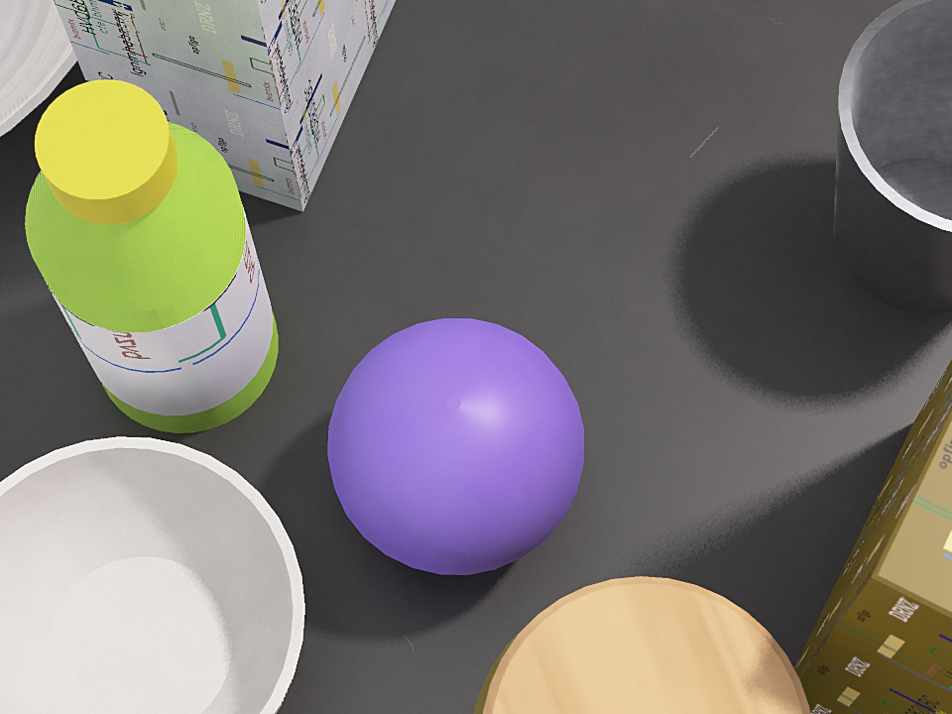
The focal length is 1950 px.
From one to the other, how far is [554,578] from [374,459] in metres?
0.075

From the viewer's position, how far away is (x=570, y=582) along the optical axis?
528 mm

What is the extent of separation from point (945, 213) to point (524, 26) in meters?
0.137

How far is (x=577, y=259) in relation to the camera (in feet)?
1.844

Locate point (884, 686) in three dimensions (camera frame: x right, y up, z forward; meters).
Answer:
(0.088, -0.071, 0.421)

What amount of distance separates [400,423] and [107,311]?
7.5 cm

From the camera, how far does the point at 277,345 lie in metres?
0.551

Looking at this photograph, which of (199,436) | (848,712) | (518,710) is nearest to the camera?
(518,710)

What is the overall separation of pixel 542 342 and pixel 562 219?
39mm

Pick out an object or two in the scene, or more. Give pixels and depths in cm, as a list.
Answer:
- bottle [150, 259]: 45.3 cm

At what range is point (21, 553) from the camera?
51.5 centimetres

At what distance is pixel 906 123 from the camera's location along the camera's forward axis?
21.73 inches

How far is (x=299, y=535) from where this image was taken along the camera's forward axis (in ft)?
1.750

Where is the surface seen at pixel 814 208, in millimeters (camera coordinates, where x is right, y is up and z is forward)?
(98, 43, 567)

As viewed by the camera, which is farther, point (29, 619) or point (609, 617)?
point (29, 619)

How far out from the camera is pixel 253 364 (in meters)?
0.528

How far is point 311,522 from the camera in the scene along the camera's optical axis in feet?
1.754

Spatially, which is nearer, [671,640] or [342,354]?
[671,640]
